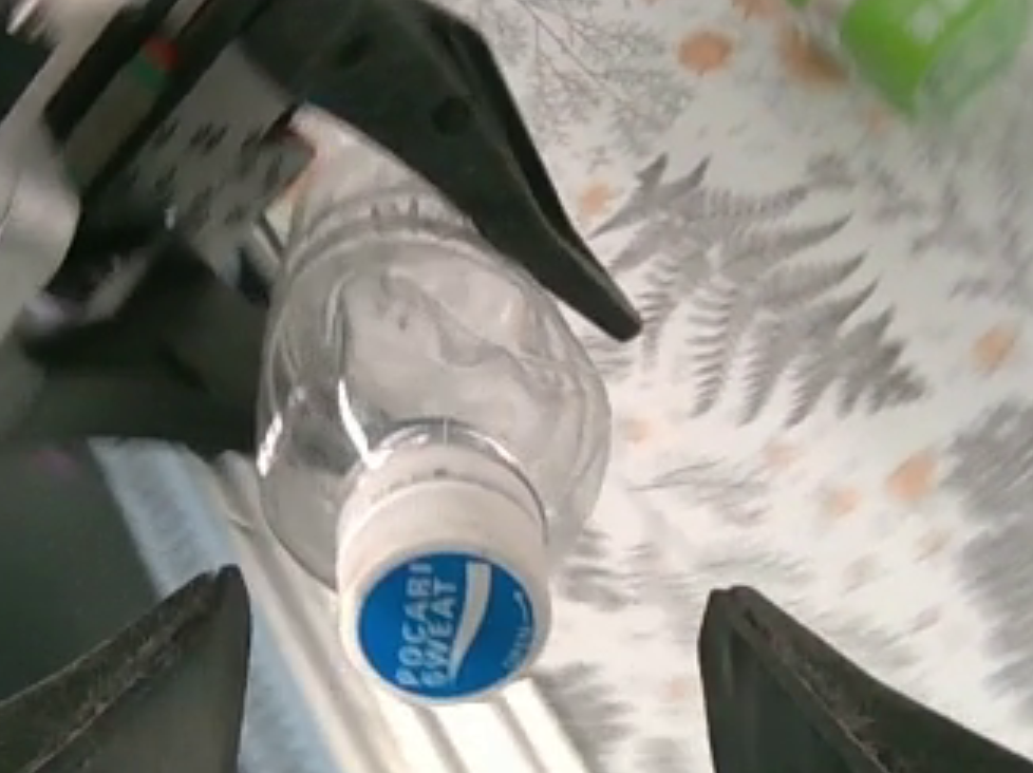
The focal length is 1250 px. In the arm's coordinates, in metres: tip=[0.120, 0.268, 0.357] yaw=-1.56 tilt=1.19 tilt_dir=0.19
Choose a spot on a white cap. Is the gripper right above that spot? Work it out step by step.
White cap: at (445, 619)
Where the gripper would land: (536, 628)
Error right in the picture ≈ -0.011 m
Error up in the picture ≈ 0.001 m
Picture right, in the arm's axes = (cos(yaw), sin(yaw)) = (cos(-1.56), sin(-1.56)) = (0.011, -1.000)
Picture up, in the arm's axes = (-sin(yaw), cos(yaw)) = (1.000, 0.011)
Move = error right × picture right + error up × picture up = -0.011 × (0.011, -1.000) + 0.001 × (1.000, 0.011) = (0.001, 0.011) m
Target = tip + move = (0.120, 0.268) + (0.001, 0.011) = (0.121, 0.279) m
Length of the move = √(0.001² + 0.011²) = 0.011 m
Lined up (within 0.02 m)? 0.011 < 0.02, so yes
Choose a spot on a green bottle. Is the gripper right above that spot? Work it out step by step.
Green bottle: at (911, 7)
Where the gripper would land: (536, 628)
Error right in the picture ≈ 0.047 m
Error up in the picture ≈ 0.260 m
Picture right, in the arm's axes = (cos(yaw), sin(yaw)) = (cos(-1.56), sin(-1.56)) = (0.011, -1.000)
Picture up, in the arm's axes = (-sin(yaw), cos(yaw)) = (1.000, 0.011)
Move = error right × picture right + error up × picture up = 0.047 × (0.011, -1.000) + 0.260 × (1.000, 0.011) = (0.261, -0.044) m
Target = tip + move = (0.120, 0.268) + (0.261, -0.044) = (0.381, 0.224) m
Length of the move = √(0.261² + (-0.044)²) = 0.265 m
Lined up (within 0.02 m)? 0.265 ≥ 0.02, so no
